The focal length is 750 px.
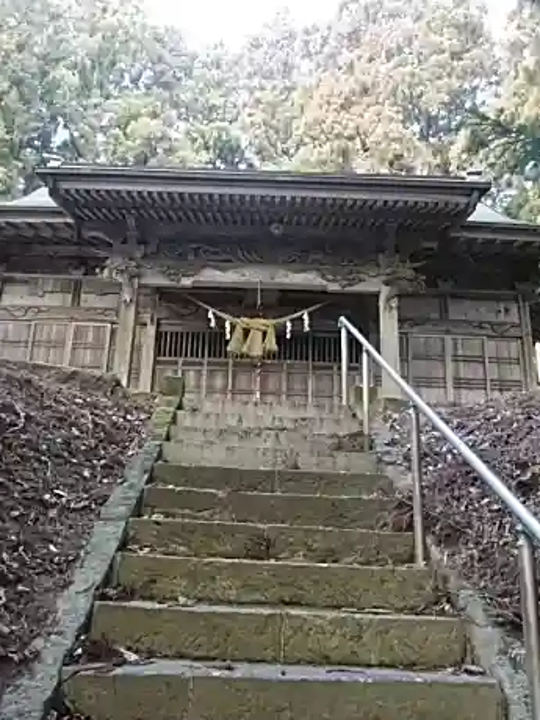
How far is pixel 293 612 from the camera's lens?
278 centimetres

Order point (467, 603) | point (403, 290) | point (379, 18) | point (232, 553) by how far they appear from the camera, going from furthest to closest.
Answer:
point (379, 18) > point (403, 290) > point (232, 553) > point (467, 603)

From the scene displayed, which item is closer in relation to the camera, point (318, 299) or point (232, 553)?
point (232, 553)

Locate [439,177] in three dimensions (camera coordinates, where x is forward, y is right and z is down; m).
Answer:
(8.67, 1.96, -2.11)

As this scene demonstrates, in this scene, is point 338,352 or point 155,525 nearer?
point 155,525

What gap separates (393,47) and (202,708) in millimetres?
20145

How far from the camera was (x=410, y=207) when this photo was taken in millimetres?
8626

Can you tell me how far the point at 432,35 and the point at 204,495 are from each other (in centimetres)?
1843

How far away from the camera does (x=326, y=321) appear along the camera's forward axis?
10.7 meters

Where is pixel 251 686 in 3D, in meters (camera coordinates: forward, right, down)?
(2.41, -0.06, 1.05)

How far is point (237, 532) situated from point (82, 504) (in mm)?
799

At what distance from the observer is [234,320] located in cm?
970

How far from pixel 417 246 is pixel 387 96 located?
10967 mm

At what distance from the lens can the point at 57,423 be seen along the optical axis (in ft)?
14.7

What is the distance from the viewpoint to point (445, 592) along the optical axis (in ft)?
10.2

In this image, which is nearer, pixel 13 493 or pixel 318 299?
pixel 13 493

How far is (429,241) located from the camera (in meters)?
9.42

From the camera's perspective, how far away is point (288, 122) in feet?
69.0

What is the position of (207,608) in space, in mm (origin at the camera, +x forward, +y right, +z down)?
(2844, -238, 939)

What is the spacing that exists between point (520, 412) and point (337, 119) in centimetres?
1542

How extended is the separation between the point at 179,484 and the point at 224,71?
22511 mm

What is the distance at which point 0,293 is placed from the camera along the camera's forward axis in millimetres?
10446

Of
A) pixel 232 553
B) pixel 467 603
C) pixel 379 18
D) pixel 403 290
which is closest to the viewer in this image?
pixel 467 603
